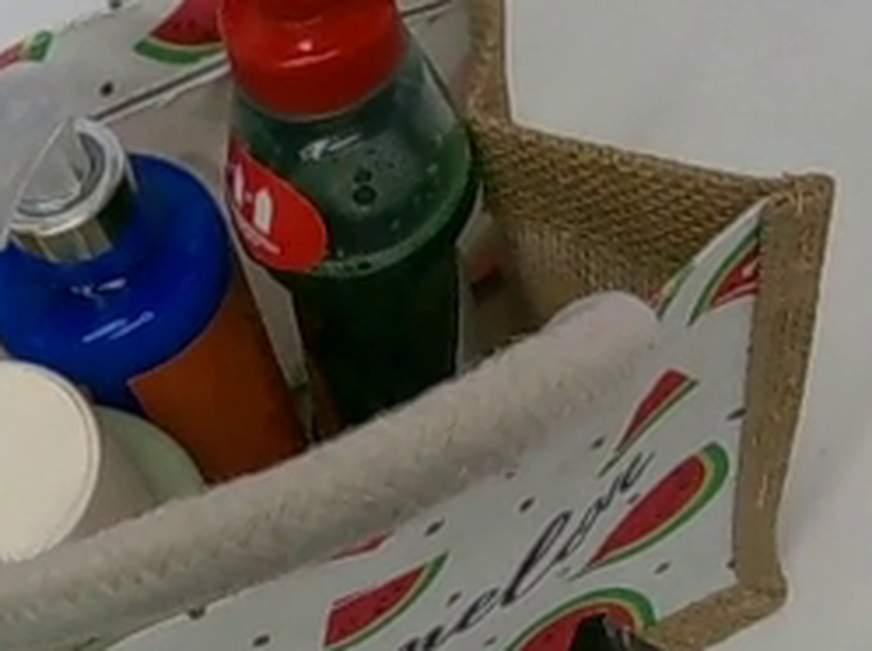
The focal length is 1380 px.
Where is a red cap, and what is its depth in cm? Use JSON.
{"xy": [306, 19], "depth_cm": 22.5}
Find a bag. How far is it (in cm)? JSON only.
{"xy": [348, 624], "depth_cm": 25.4}
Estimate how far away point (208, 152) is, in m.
0.325
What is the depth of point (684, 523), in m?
0.304
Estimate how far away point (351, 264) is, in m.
0.255
